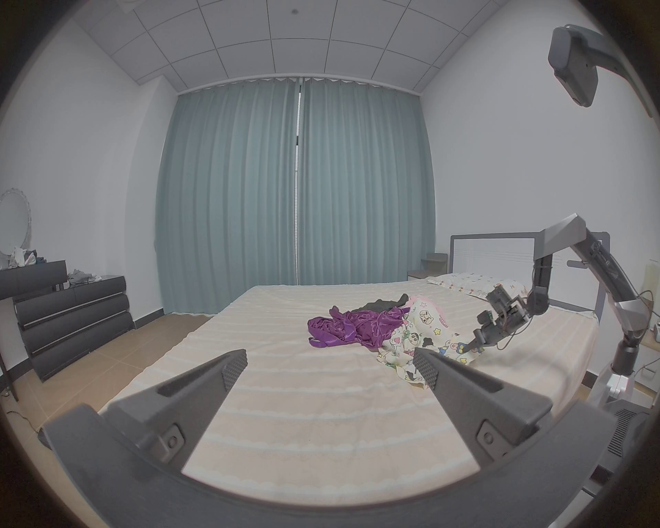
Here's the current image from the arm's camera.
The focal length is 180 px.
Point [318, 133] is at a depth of 1.7m.
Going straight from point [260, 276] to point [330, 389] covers 1.5m.
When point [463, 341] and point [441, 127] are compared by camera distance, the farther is point [441, 127].
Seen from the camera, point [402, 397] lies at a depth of 0.3m.
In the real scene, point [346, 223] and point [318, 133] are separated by 1.1m, point to point.
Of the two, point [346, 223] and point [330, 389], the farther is point [346, 223].
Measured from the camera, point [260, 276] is 1.7m away.
